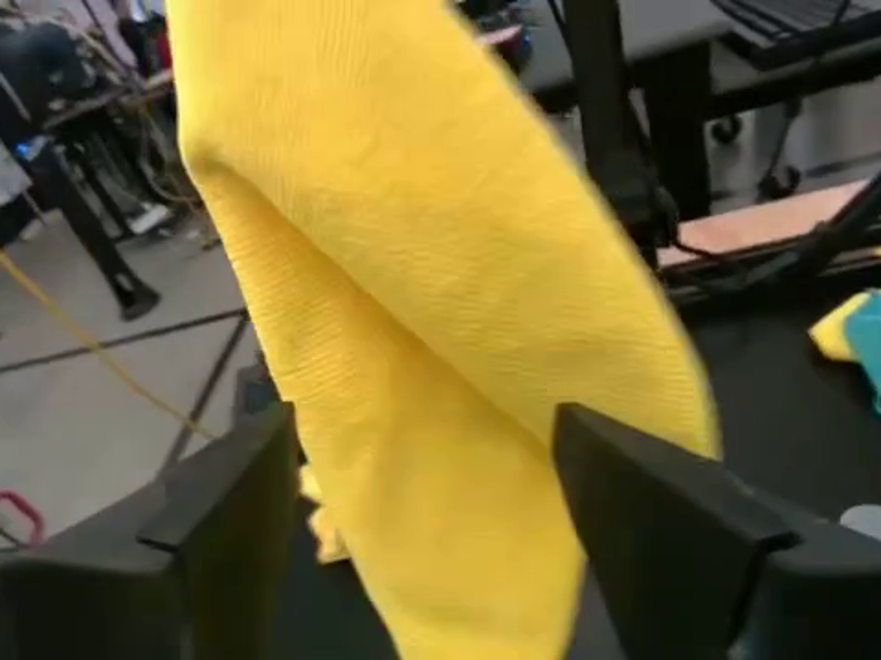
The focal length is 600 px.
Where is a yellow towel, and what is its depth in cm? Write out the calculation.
Location: (457, 308)
Endpoints: (270, 366), (616, 227)
Size in pixels = √((616 − 270)² + (366 − 227)²) = 373 px
Actual size ≈ 7.9 cm
Depth = focal length × actual size ÷ size in pixels = 600 × 7.9 ÷ 373 = 12.7 cm
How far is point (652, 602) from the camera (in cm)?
7.6
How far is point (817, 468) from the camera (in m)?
0.418
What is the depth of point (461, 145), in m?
0.113
